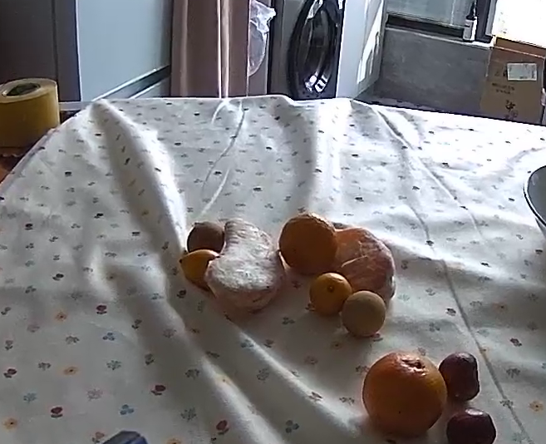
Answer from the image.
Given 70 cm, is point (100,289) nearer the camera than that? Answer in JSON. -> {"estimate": true}
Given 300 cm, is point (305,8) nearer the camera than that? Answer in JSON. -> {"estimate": true}
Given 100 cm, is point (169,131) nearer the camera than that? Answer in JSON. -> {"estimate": true}
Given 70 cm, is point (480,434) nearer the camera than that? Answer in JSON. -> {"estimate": true}
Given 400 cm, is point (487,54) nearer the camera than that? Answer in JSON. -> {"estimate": true}
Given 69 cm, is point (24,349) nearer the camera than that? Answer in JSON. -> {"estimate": true}
